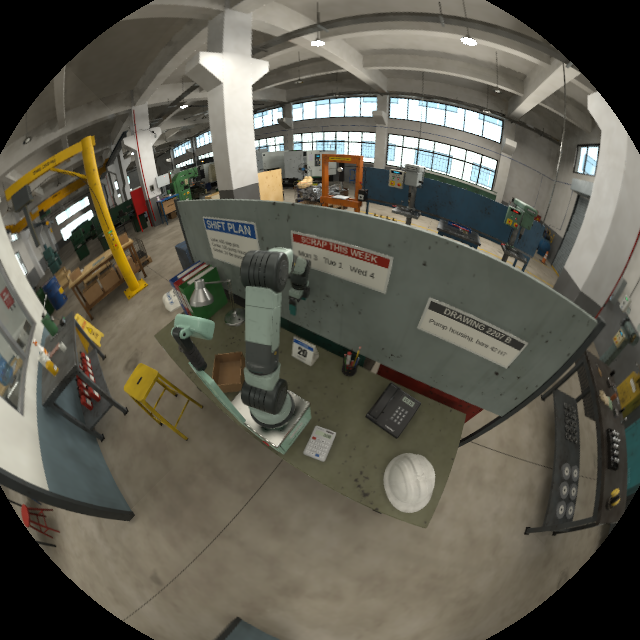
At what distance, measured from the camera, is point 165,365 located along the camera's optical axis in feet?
6.559

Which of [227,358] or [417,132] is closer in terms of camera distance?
[227,358]

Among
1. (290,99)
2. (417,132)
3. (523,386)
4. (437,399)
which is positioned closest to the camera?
(523,386)

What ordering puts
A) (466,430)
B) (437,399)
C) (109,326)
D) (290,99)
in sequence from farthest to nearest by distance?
(290,99)
(109,326)
(466,430)
(437,399)

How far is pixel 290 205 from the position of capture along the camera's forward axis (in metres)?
0.776

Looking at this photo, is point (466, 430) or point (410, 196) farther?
point (410, 196)

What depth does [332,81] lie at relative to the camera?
19.717ft

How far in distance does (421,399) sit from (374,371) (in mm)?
1025

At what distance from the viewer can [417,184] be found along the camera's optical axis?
96.19 inches

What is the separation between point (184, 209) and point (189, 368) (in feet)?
3.624

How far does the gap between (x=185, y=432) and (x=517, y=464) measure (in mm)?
3125

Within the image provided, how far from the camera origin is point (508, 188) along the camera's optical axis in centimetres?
563.8

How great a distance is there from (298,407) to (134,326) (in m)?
3.210

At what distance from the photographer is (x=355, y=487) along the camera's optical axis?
700 mm

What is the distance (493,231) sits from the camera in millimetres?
2639

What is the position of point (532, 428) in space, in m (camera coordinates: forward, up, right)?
(1.308, -1.166, 2.283)

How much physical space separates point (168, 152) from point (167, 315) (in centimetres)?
2749.2

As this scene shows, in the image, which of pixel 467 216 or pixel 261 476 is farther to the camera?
pixel 467 216

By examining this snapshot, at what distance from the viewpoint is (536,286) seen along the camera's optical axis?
0.424m

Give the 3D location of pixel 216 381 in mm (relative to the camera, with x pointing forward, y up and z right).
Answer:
(1033, -327, -550)

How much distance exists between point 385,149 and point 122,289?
37.225ft

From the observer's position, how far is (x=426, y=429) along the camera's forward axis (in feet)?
2.831

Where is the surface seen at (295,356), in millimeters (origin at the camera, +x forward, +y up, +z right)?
(1180, -201, -135)
